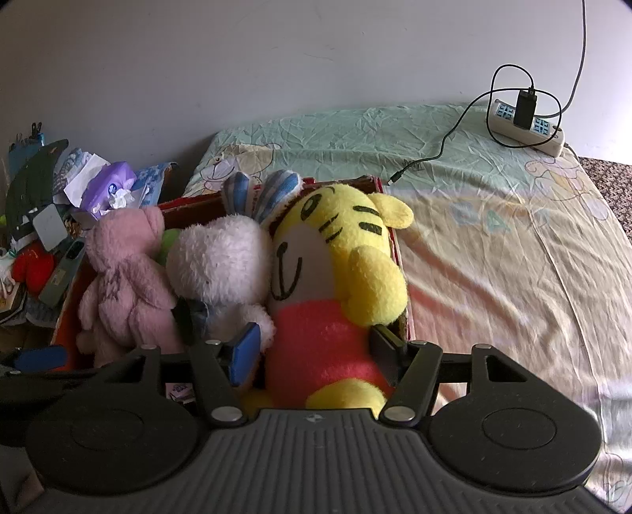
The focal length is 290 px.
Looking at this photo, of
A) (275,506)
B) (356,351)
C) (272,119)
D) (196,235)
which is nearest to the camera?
(275,506)

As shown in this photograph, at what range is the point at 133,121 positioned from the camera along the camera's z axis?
58.2 cm

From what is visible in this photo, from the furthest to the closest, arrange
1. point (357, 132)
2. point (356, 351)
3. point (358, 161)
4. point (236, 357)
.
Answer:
1. point (357, 132)
2. point (358, 161)
3. point (356, 351)
4. point (236, 357)

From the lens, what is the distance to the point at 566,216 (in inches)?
12.76

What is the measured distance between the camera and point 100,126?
0.577 m

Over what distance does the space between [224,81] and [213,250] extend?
53.4 cm

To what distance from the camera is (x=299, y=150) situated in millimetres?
486

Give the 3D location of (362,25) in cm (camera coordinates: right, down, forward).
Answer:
(8.9, -43.7, 43.2)

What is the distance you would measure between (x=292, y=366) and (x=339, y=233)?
0.261ft

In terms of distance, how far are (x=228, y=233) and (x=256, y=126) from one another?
0.500 meters

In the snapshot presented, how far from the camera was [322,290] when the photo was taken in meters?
0.167

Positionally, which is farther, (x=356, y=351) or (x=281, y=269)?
(x=281, y=269)

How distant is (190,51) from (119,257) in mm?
525

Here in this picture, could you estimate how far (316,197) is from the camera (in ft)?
0.624

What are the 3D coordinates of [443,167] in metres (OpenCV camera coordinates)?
(0.196, -0.138, 0.414)

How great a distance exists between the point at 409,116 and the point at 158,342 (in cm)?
57.3

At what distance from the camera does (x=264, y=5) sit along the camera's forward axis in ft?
1.313

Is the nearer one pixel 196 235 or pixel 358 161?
pixel 196 235

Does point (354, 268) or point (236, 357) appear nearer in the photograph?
point (236, 357)

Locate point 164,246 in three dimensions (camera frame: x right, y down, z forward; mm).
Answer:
(-119, -8, 211)

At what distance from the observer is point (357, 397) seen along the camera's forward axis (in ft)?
0.395

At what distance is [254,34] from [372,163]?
353 mm

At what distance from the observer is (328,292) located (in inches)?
6.49
